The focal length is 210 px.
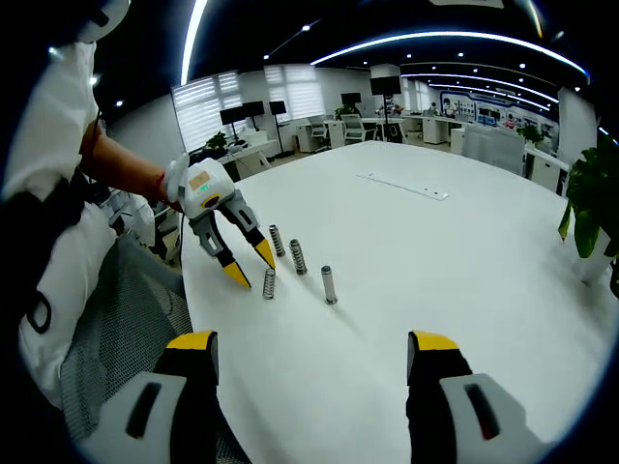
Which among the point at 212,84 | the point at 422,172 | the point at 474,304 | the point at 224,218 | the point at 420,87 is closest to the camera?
the point at 474,304

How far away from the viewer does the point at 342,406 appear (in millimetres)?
147

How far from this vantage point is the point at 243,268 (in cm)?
35.0

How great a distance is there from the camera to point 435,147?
389.5 centimetres

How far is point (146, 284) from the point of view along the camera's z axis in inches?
10.39

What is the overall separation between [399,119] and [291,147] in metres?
2.780

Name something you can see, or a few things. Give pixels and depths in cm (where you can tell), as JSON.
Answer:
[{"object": "green plant", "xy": [590, 204]}, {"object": "loose spring", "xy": [269, 281], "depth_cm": 30.3}, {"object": "white power strip", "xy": [401, 186], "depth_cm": 52.5}, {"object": "bare metal pin", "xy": [329, 286], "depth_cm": 24.0}]

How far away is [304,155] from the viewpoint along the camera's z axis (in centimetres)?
456.5

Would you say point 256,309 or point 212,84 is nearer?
point 256,309

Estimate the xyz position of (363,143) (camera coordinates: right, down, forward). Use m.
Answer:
(0.310, -0.598, 1.144)

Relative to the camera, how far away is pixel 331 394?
0.159m

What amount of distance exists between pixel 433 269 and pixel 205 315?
0.356 m

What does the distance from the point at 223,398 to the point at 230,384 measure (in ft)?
0.070

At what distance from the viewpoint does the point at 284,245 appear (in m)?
0.387

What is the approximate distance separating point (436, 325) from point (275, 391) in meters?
0.198

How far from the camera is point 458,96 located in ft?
14.280

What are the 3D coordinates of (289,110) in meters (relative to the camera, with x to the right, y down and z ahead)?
(-0.606, -3.291, 4.438)

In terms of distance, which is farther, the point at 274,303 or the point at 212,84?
the point at 212,84
